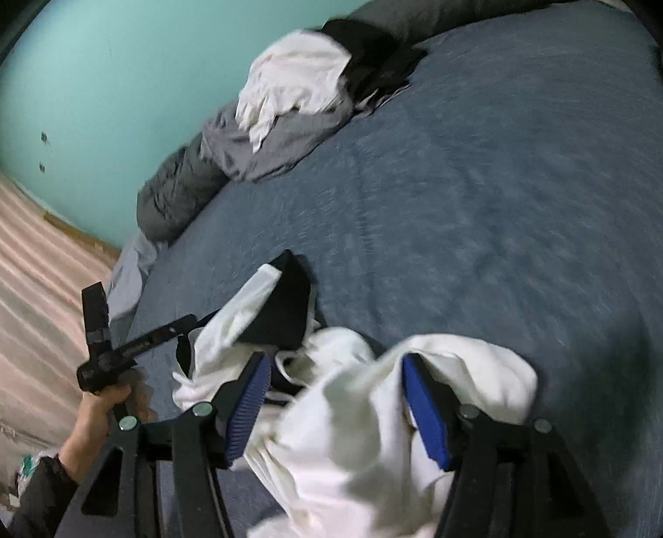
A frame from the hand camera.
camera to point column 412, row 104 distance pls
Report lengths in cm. approx. 34.7 centimetres
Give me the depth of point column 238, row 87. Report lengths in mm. approx. 856 millimetres
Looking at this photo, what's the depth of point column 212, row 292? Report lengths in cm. approx. 43.7 centimetres
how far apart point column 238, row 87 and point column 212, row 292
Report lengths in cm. approx. 90.1 centimetres
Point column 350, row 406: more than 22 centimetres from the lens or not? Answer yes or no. no
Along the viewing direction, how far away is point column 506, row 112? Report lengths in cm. approx. 21.5 centimetres
